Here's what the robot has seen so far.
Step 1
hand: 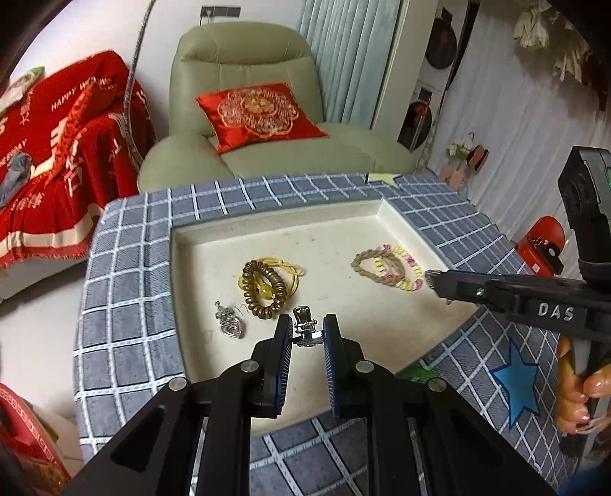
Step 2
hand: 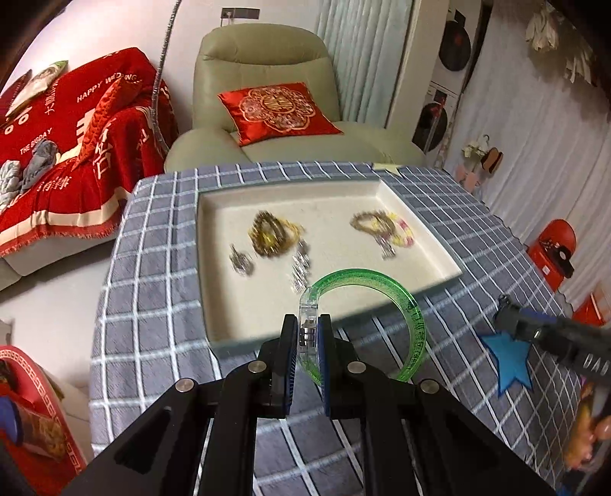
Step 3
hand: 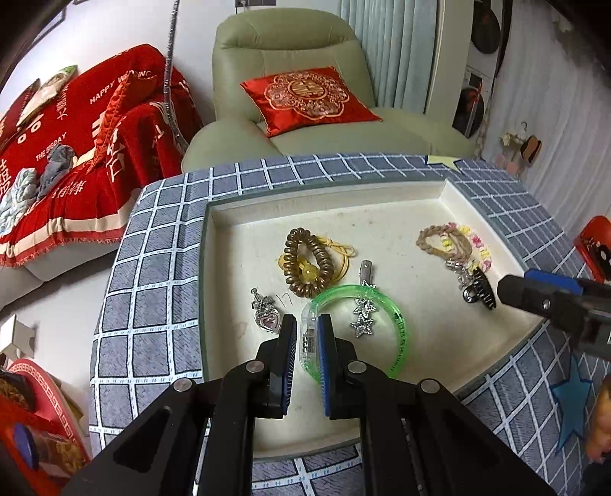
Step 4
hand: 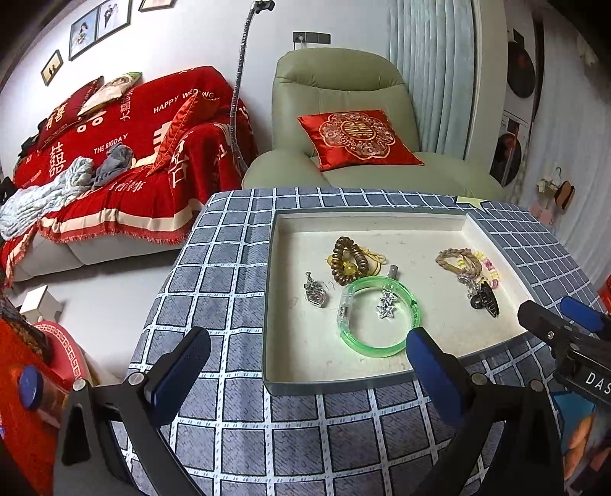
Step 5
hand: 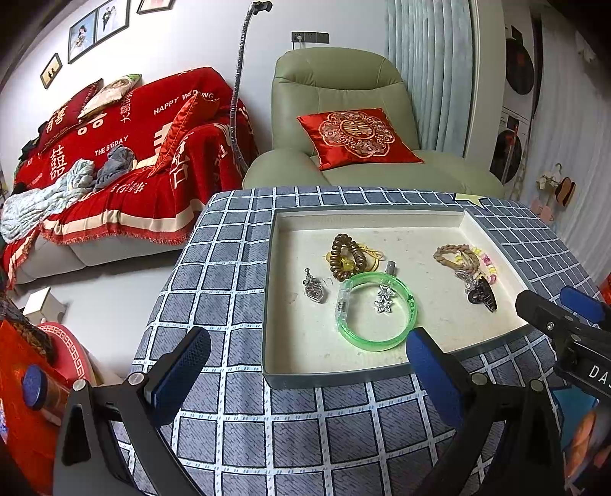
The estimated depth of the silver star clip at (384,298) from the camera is 0.216 metres.
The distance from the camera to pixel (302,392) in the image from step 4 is 0.147 metres.
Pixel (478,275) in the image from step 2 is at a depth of 0.294 metres.
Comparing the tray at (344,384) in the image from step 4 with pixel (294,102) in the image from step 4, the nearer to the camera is the tray at (344,384) in the image from step 4.
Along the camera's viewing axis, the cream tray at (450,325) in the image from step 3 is 0.162 metres out.
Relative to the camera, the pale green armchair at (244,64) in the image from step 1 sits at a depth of 0.790 metres.
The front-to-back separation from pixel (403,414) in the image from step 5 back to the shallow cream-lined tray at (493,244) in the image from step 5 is 0.106 metres.
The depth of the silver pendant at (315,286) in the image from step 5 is 0.228 metres.
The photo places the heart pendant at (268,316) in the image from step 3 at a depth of 0.163 metres.
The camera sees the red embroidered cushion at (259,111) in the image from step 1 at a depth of 0.720 metres.
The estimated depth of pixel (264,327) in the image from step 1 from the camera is 0.196 metres.
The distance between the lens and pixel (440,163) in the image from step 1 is 2.024 metres.
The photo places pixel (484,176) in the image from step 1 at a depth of 1.667 metres.
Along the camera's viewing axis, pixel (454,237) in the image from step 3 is 0.216 metres out.
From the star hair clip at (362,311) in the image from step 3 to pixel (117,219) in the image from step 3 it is 0.825 metres.
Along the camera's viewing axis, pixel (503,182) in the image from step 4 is 1.166 metres out.
